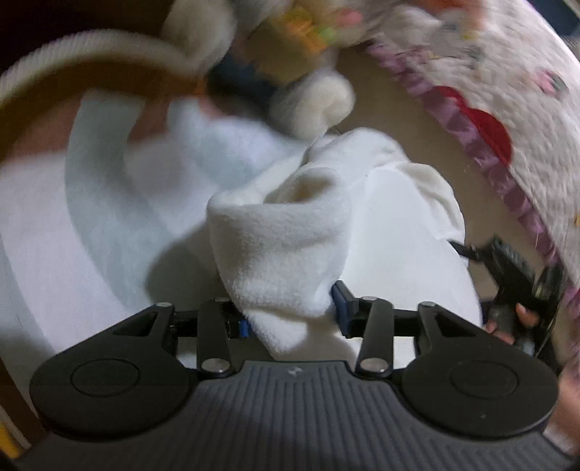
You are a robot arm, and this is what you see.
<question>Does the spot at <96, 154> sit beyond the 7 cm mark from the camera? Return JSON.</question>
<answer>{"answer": true}</answer>
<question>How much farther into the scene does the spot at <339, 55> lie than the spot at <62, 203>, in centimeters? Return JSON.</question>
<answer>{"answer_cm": 33.0}</answer>
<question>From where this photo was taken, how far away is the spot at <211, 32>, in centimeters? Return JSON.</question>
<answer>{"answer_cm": 20.3}</answer>
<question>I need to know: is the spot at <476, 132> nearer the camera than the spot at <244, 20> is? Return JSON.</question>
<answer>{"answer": false}</answer>
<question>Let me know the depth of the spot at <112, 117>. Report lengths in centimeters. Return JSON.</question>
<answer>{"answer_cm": 14.2}</answer>
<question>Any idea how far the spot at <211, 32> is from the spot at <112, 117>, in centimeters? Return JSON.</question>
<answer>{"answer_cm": 13.7}</answer>
